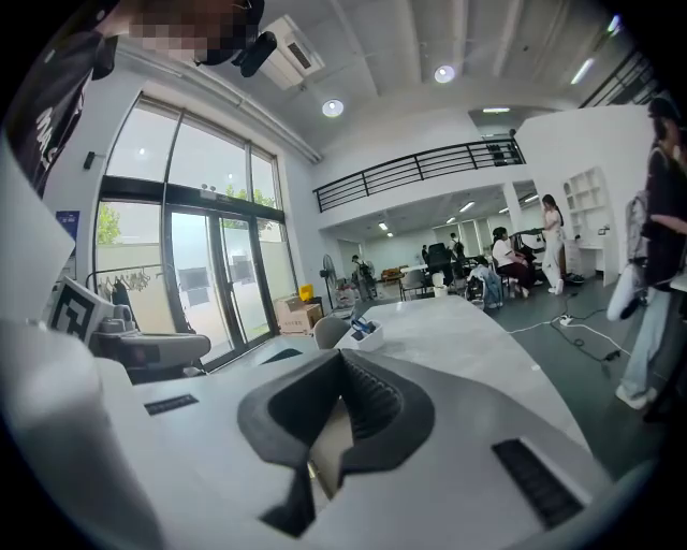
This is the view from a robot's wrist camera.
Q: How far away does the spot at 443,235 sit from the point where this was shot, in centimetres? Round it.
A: 711 centimetres
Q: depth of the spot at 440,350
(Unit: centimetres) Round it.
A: 46 centimetres
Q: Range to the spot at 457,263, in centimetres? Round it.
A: 292 centimetres
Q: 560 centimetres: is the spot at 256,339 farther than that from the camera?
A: Nope
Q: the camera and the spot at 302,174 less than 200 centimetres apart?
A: Nope
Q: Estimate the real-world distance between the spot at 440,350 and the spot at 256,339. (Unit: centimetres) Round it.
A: 289 centimetres
